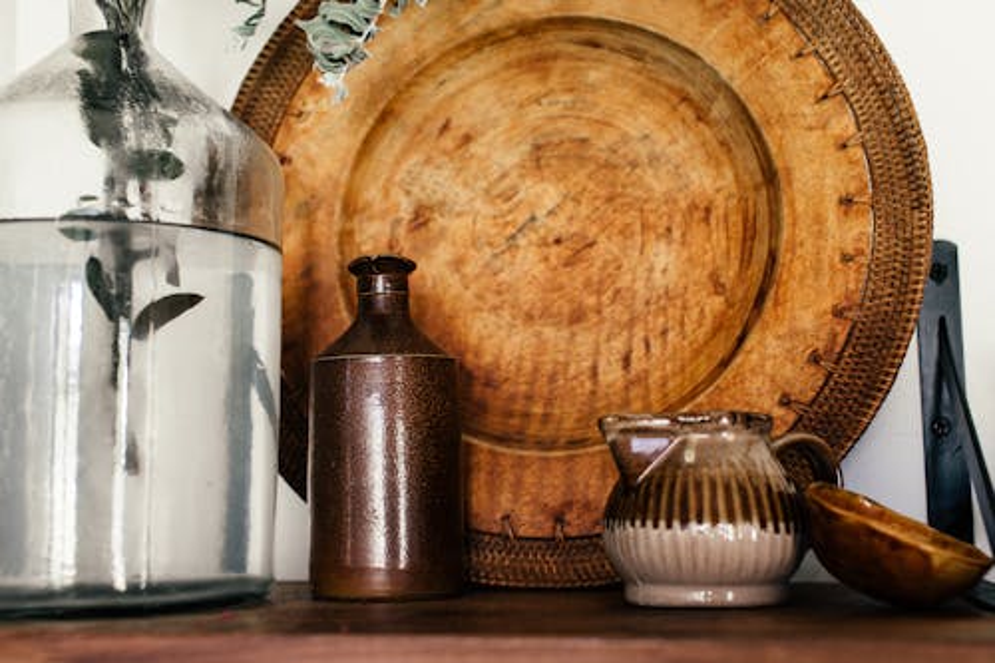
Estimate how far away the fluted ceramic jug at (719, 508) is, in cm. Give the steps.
Edges: (615, 483), (837, 481)
Real size: about 14.2 cm
Apparent size = sqrt((837 - 615)^2 + (483 - 481)^2) = 222 px
Focal length: about 1140 px
Distance = focal length * real size / apparent size = 1140 * 14.2 / 222 = 72.9 cm
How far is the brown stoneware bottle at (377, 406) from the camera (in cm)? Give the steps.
Edges: (377, 254), (386, 601)
Real size: about 24.5 cm
Apparent size = sqrt((386 - 377)^2 + (601 - 254)^2) = 347 px
Distance = focal length * real size / apparent size = 1140 * 24.5 / 347 = 80.5 cm
